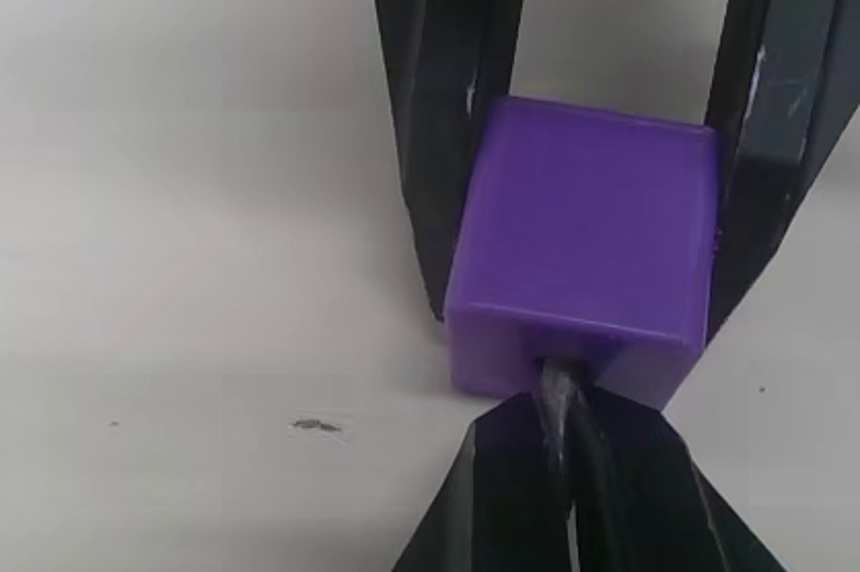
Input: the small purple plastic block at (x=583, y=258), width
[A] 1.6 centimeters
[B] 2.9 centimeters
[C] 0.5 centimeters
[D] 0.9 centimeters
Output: B
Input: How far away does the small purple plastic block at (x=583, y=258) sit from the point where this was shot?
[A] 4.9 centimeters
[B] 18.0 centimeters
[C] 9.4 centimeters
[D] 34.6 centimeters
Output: C
